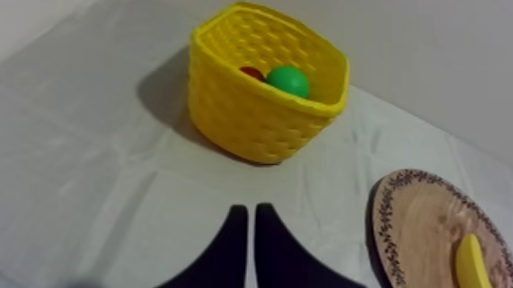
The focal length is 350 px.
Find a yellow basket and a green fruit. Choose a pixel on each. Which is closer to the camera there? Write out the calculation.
Yellow basket: pixel (254, 119), depth ≈ 37.6 cm
Green fruit: pixel (286, 78), depth ≈ 48.4 cm
Comparison: 37.6 < 48.4
Answer: yellow basket
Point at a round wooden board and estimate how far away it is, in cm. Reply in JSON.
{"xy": [427, 215], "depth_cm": 45.8}
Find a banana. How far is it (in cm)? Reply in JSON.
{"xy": [471, 270], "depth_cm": 36.2}
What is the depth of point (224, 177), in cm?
39.3
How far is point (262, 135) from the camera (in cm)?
38.8
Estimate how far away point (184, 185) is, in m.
0.365
